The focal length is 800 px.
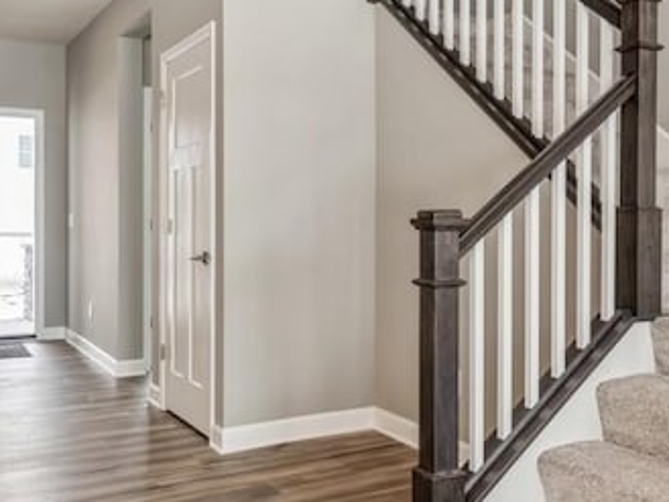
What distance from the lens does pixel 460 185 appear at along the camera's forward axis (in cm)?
345

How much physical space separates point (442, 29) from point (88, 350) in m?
4.08

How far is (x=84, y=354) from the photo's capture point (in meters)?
6.44

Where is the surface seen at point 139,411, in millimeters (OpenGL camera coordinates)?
(-1087, -898, -4610)

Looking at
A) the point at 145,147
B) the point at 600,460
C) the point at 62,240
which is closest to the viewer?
the point at 600,460

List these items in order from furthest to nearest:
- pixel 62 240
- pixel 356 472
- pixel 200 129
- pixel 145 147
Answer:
pixel 62 240 → pixel 145 147 → pixel 200 129 → pixel 356 472

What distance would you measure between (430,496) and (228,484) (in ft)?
4.15

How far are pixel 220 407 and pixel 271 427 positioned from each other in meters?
0.26

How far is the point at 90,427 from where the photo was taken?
14.0ft

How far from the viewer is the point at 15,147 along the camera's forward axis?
7.56 meters

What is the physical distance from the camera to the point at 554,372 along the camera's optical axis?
251 cm

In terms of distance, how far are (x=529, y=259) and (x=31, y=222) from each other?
628 centimetres

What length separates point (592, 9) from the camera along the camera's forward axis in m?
2.70

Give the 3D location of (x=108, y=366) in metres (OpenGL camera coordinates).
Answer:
(-1.58, -0.81, -5.80)

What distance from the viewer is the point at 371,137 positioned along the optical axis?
4.03 meters

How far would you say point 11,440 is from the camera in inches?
159

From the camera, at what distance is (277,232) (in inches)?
152

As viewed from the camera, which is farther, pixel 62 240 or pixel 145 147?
pixel 62 240

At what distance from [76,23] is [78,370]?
2.71 meters

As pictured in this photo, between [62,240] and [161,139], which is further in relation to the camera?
[62,240]

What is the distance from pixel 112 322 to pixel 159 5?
89.4 inches

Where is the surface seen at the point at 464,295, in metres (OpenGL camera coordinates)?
(0.54, -0.18, -3.28)

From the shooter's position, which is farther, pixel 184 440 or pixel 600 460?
pixel 184 440
